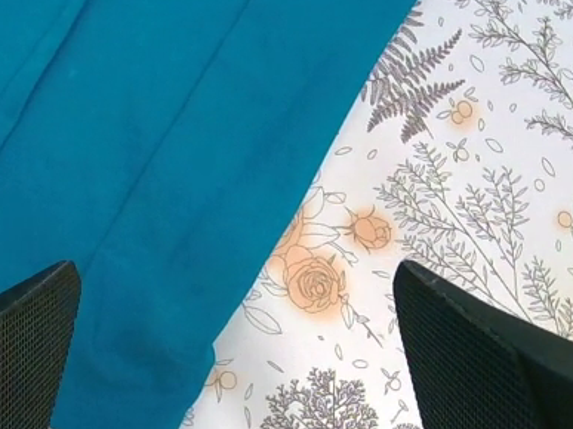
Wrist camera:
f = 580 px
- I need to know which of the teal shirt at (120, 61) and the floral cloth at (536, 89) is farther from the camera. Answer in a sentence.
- Measured from the camera, the farther of the teal shirt at (120, 61) and the floral cloth at (536, 89) is the floral cloth.
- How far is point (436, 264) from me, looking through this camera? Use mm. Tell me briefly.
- From the lens, point (436, 264) is about 301mm away.
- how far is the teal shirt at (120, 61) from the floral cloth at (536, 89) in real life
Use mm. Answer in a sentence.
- The distance from the floral cloth at (536, 89) to the teal shirt at (120, 61) is 221mm.
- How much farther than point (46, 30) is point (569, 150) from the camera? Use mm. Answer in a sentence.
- From the viewpoint, point (569, 150) is farther than point (46, 30) by approximately 49mm.
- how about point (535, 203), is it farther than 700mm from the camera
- nope
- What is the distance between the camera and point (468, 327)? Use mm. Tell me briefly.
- The distance between the lens and point (468, 327) is 106mm.
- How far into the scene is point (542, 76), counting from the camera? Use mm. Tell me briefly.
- The image puts point (542, 76) at a depth of 324mm.
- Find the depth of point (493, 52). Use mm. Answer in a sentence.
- As far as I can tell, point (493, 52) is 320mm from the camera.
